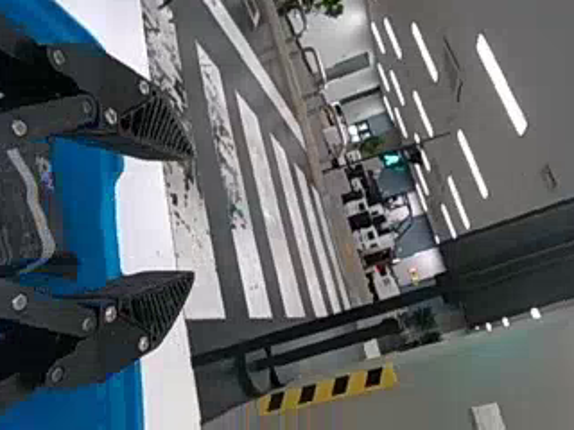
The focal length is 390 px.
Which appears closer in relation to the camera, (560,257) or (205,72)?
(560,257)

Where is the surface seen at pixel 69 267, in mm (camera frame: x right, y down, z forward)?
(-139, 34, 262)

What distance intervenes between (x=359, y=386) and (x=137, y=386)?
79.33 inches

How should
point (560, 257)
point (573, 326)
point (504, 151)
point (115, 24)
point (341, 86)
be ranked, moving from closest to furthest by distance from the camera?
point (115, 24)
point (560, 257)
point (573, 326)
point (504, 151)
point (341, 86)

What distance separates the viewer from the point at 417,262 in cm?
894.2

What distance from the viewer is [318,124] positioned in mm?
7635

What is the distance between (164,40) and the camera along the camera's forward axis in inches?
102.16

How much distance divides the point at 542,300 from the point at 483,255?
0.858 feet

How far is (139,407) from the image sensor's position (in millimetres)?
245

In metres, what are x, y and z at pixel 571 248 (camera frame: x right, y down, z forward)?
(0.954, 0.112, 1.222)

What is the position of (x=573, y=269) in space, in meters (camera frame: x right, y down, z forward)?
(1.002, 0.192, 1.275)

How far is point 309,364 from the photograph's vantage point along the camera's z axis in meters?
3.25

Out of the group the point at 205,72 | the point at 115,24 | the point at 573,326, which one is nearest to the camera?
the point at 115,24

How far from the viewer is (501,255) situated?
52.83 inches

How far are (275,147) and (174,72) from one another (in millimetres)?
2147

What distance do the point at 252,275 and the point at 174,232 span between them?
2.905 feet

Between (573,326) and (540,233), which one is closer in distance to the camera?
(540,233)

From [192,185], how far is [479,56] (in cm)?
385.3

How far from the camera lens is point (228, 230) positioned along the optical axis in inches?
103.72

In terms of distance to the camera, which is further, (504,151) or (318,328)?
(504,151)

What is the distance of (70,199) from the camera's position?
0.945 ft

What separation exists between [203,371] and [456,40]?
16.543ft

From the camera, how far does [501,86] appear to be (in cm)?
404.7
